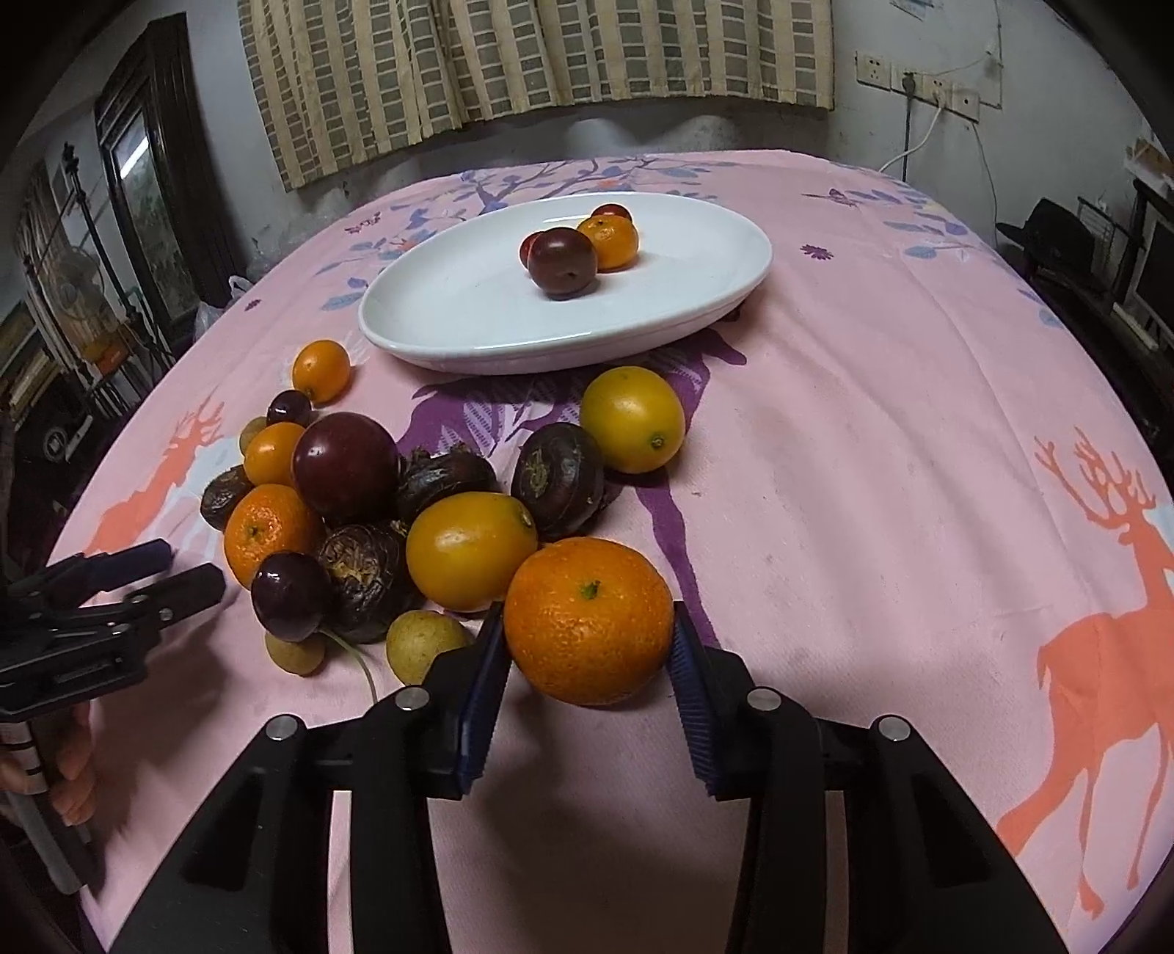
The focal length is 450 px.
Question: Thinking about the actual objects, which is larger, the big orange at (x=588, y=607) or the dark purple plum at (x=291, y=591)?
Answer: the big orange

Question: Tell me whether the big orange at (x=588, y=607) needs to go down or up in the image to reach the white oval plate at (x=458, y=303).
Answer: up

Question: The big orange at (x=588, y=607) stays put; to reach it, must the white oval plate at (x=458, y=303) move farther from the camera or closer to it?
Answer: closer

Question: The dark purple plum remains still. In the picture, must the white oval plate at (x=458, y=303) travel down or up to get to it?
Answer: down

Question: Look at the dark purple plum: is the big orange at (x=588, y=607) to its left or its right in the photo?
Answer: right

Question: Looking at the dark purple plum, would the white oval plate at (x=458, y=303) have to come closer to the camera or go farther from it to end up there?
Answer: closer

